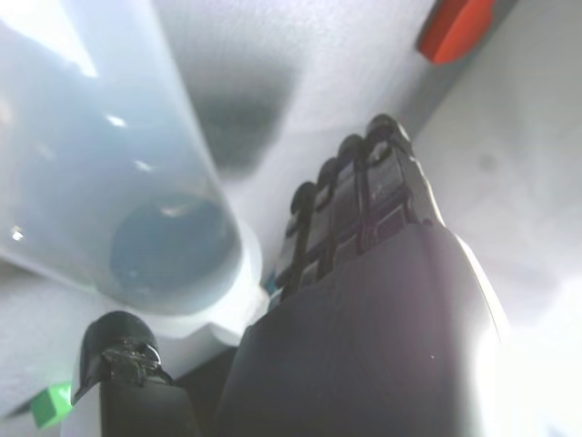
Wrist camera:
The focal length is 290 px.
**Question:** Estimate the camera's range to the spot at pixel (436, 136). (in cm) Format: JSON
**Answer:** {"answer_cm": 30.4}

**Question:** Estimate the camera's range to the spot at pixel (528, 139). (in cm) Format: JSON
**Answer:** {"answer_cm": 25.2}

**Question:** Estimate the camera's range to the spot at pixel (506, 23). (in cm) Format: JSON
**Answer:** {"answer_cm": 24.6}

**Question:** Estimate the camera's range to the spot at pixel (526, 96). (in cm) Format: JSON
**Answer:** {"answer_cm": 24.8}

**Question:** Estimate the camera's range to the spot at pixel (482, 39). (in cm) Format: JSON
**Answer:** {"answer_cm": 25.1}

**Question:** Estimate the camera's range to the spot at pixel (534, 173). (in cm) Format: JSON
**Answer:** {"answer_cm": 25.5}

